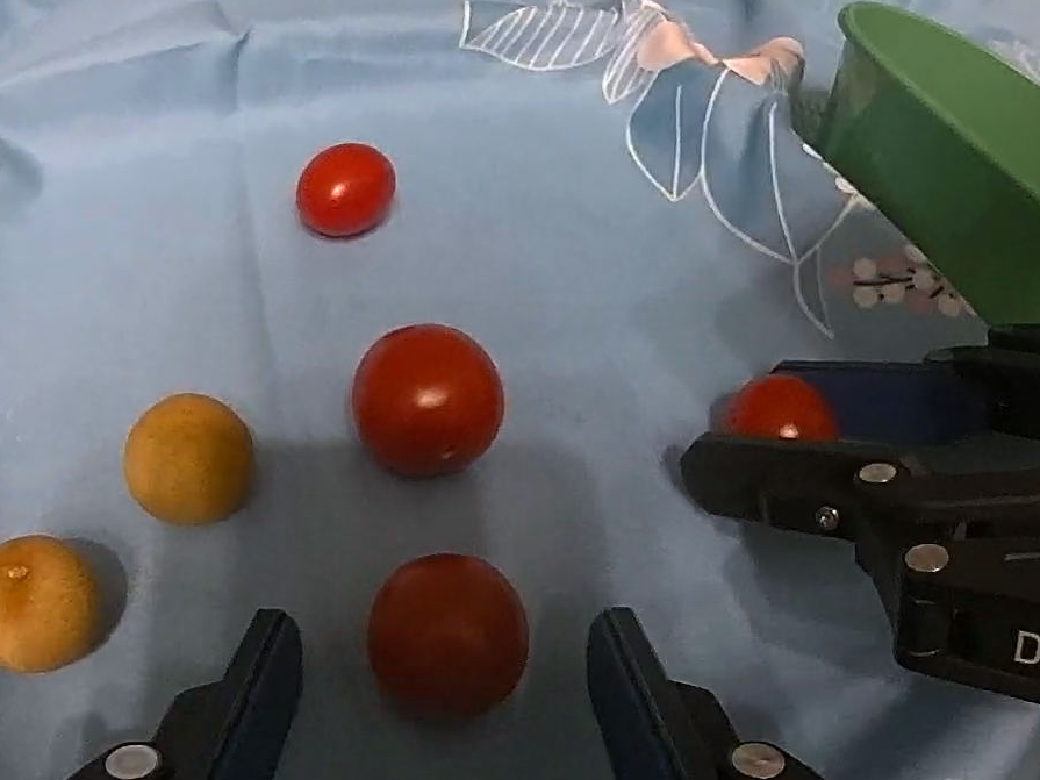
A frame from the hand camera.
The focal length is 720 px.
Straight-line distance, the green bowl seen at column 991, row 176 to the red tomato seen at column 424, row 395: 17 cm.
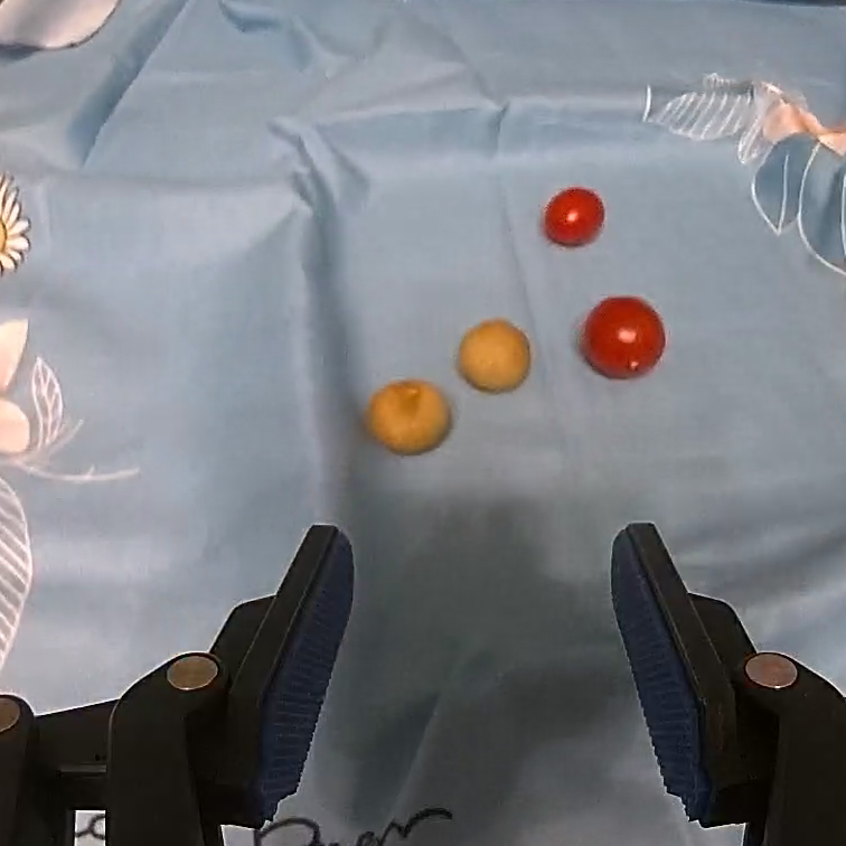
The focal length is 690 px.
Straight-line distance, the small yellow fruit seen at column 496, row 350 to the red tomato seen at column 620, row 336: 5 cm.
